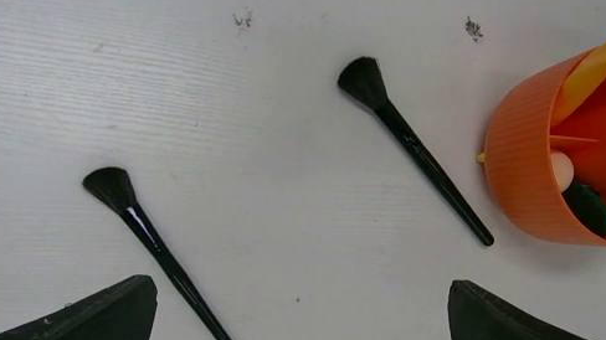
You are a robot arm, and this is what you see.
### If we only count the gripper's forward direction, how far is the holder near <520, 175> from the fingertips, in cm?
17.4

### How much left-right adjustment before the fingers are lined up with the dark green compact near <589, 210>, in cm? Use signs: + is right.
20.1

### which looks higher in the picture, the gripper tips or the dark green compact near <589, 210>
the dark green compact near <589, 210>

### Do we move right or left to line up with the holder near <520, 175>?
right

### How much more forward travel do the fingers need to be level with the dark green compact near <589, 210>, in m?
0.152

